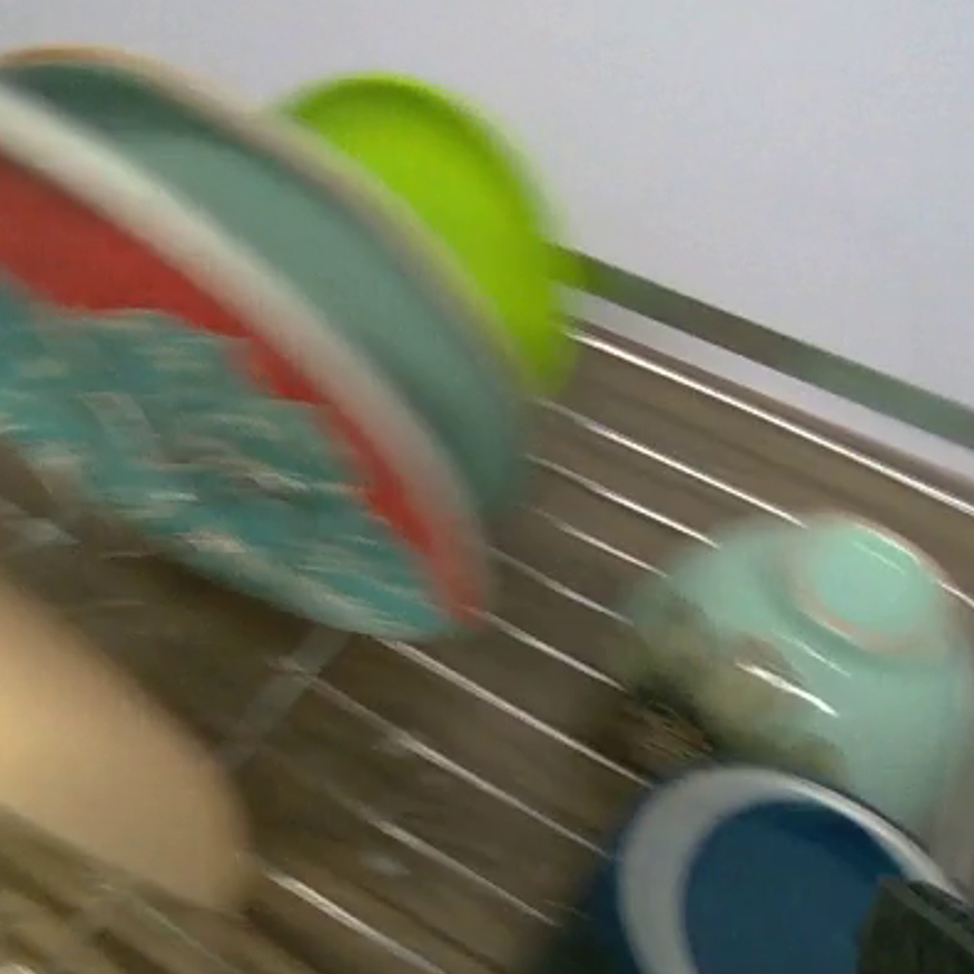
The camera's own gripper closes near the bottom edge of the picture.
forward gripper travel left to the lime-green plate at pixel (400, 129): 12.2 in.
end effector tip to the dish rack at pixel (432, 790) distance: 9.3 in.
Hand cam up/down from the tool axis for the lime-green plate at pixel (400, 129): Up.
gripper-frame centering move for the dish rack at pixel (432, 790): 0.4 in right / 5.1 in down.
